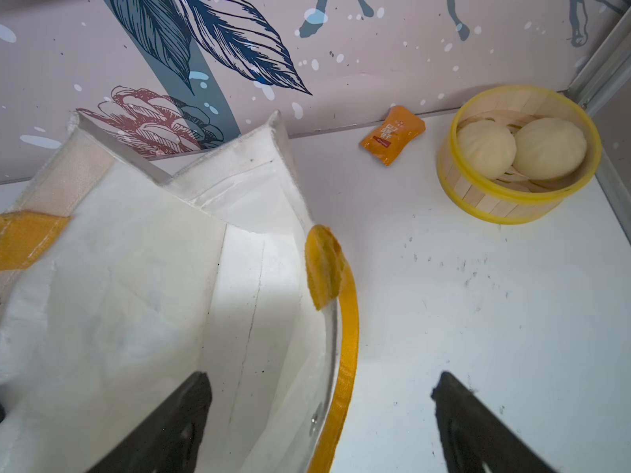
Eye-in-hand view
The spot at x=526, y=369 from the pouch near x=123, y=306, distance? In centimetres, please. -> 42.5
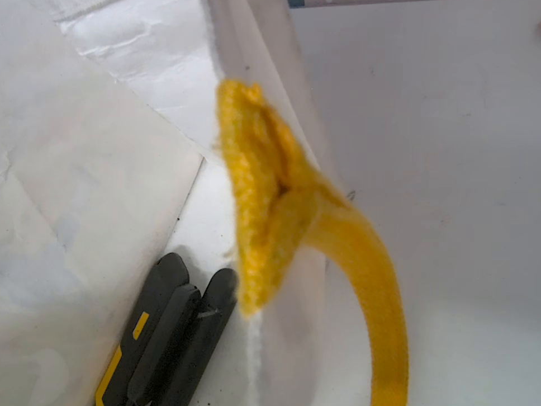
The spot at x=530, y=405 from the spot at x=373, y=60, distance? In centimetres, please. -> 27.6
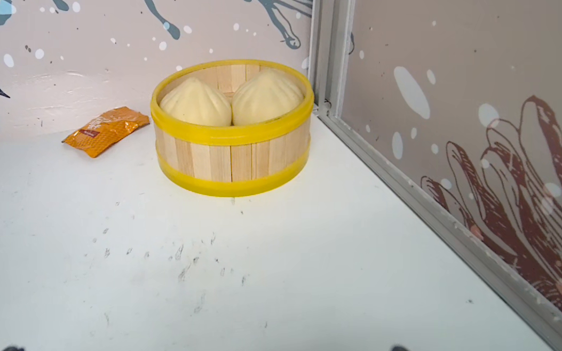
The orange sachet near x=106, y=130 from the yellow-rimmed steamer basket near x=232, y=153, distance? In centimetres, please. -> 18.7
